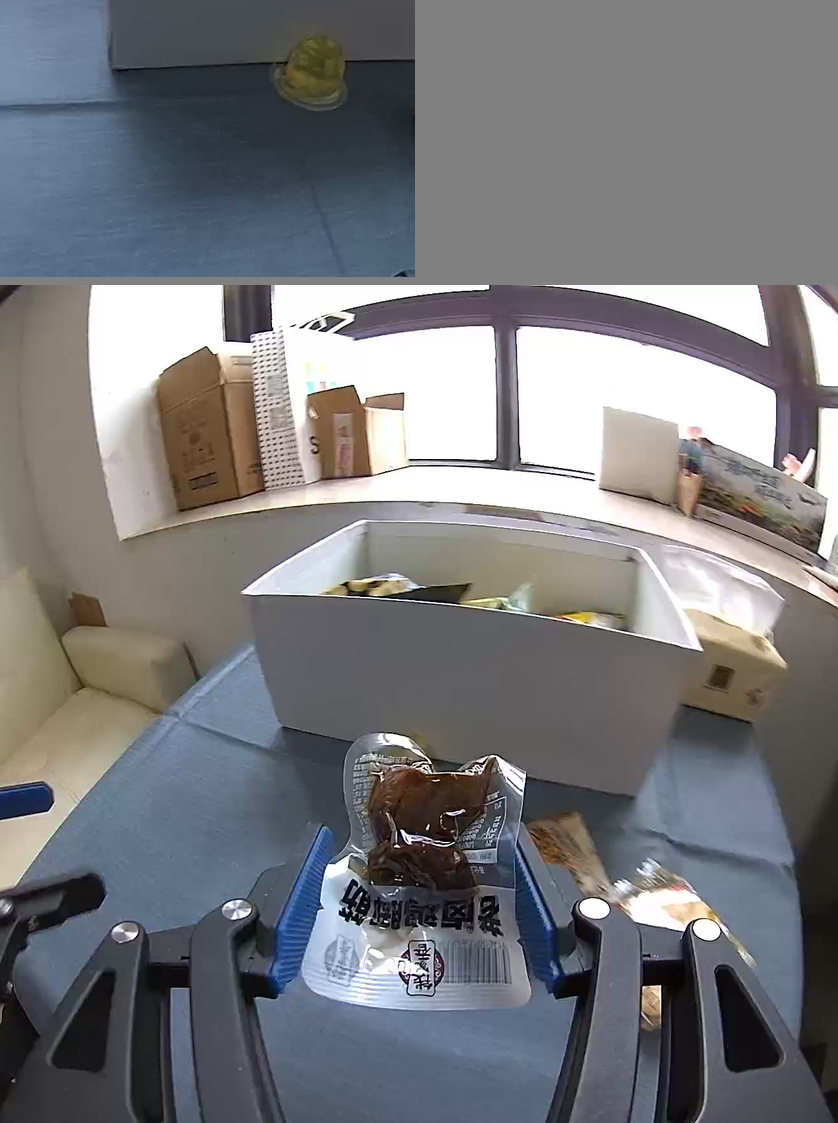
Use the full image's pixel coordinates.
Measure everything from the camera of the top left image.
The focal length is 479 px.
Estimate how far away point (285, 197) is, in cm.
23.4
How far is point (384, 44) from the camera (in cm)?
30.5
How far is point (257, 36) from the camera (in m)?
0.28
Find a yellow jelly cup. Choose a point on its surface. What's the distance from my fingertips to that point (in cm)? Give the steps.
Where the fingertips would meet: at (189, 261), depth ≈ 13.1 cm
Yellow jelly cup: at (310, 72), depth ≈ 27.4 cm
Ahead = object depth − fingertip depth = 27.4 − 13.1 = 14.3 cm
Right of the fingertips ≈ 7.1 cm
Down from the fingertips ≈ -7.2 cm
Straight-line distance = √(ahead² + right² + down²) = √(14.3² + 7.1² + (-7.2)²) = 17.5 cm
